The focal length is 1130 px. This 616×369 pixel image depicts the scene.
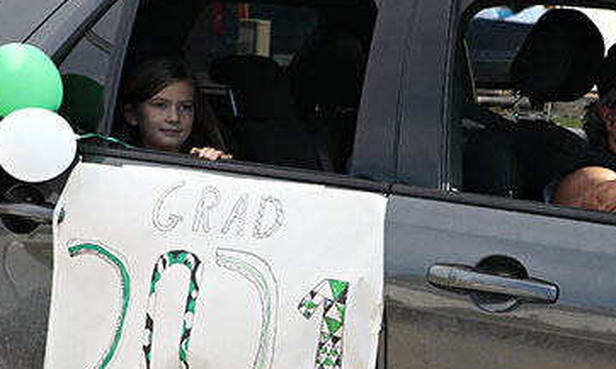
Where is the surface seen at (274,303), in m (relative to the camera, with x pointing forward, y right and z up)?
(2.40, -0.07, -0.25)

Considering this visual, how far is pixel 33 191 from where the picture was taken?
2775 millimetres

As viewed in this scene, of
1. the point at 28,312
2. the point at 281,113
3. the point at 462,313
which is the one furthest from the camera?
the point at 281,113

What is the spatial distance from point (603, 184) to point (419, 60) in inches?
23.7

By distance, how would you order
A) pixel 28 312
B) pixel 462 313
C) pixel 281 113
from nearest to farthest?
pixel 462 313 → pixel 28 312 → pixel 281 113

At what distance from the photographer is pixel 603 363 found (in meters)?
2.07

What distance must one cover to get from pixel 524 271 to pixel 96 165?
1102 millimetres

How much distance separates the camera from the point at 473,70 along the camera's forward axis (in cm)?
415

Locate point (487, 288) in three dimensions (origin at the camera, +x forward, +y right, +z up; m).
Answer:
(2.17, 0.35, -0.20)

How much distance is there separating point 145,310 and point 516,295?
872 millimetres

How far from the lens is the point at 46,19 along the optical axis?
2.91 m

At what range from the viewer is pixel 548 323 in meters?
2.12

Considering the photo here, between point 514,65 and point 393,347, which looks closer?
point 393,347

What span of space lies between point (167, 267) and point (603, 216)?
96cm

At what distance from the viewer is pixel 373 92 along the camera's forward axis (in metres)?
2.46

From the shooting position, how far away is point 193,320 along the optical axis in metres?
2.49

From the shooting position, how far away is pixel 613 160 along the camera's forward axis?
3.00 metres

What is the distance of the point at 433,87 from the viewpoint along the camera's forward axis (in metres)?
2.40

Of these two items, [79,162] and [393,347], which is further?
[79,162]

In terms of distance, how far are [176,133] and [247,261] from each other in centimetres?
109

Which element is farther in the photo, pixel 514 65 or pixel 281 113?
pixel 281 113

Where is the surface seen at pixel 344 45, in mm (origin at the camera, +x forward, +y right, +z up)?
(4291, 139, 528)

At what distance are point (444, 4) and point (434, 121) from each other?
26 cm
